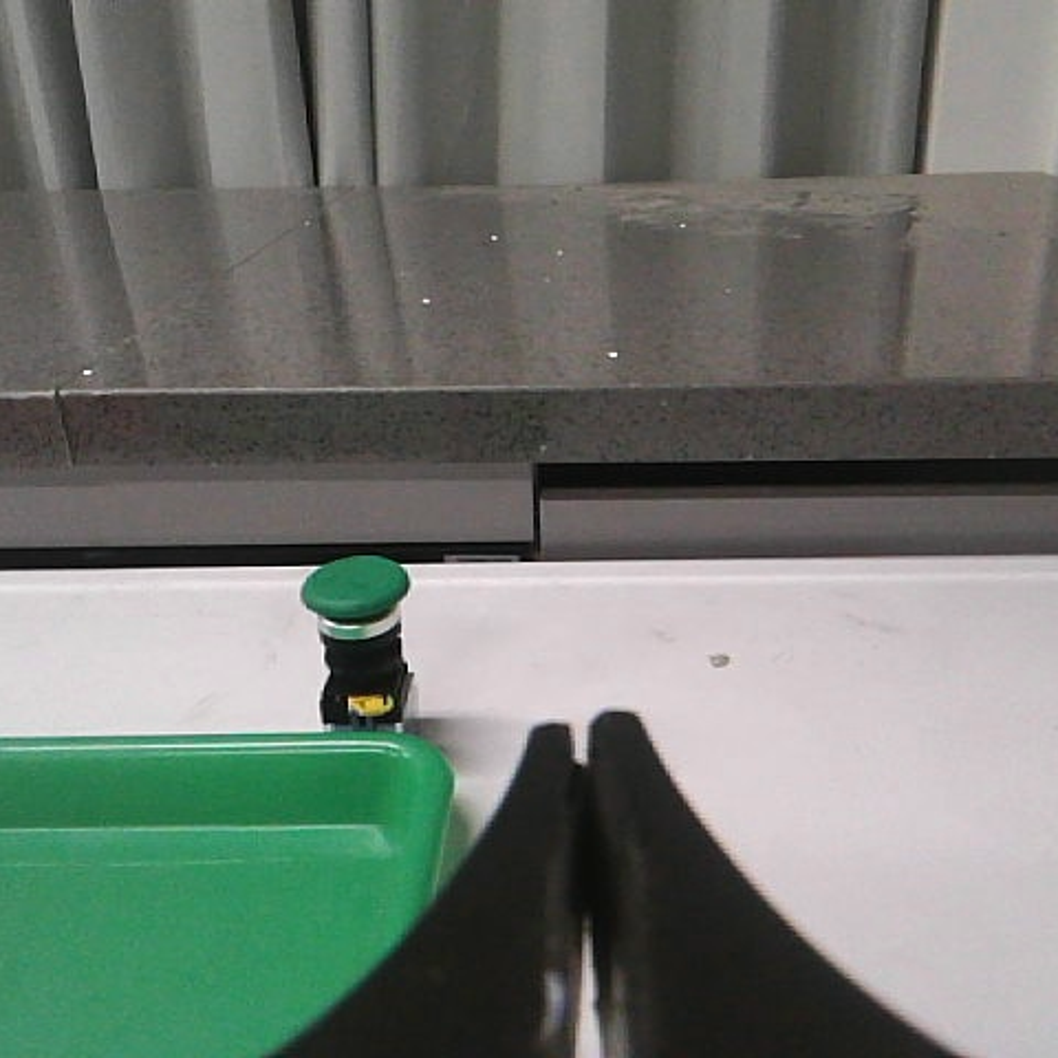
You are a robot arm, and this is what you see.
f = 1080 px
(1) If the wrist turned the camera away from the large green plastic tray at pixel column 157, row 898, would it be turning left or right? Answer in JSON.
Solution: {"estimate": "right"}
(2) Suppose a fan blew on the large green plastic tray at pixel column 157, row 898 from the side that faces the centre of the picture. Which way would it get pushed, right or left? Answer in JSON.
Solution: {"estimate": "left"}
